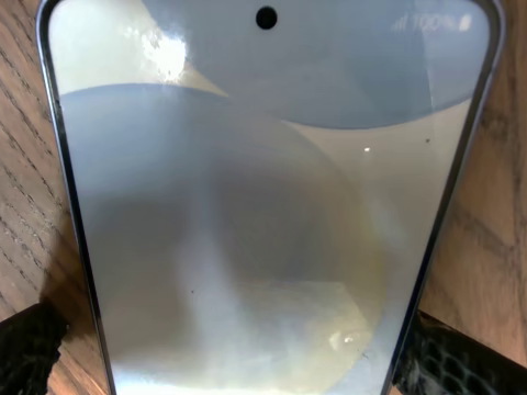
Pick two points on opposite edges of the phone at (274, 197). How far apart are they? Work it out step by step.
Physical size ~ 8.4 cm
Endpoints: (69, 197), (449, 197)
Size in pixels = 449 - 69 = 380 px
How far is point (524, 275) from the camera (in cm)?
8.9
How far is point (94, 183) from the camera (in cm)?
7.7
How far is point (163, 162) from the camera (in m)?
0.073
